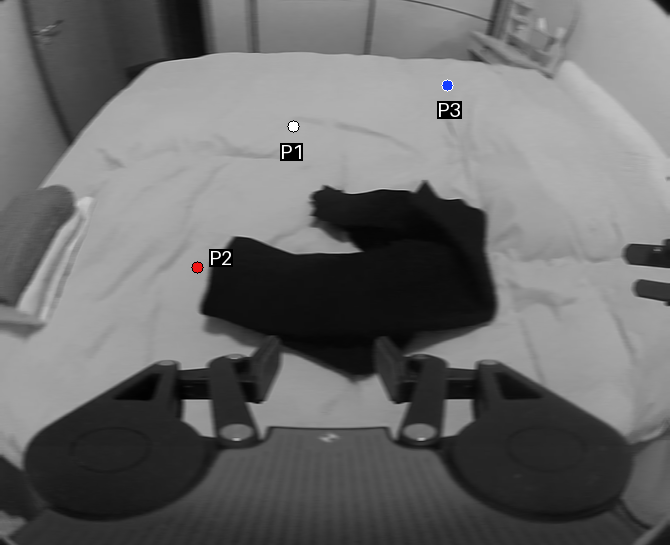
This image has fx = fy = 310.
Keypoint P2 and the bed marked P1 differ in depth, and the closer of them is keypoint P2.
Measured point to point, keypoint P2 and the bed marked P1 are 15.6in apart.
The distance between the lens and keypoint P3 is 33.6in.
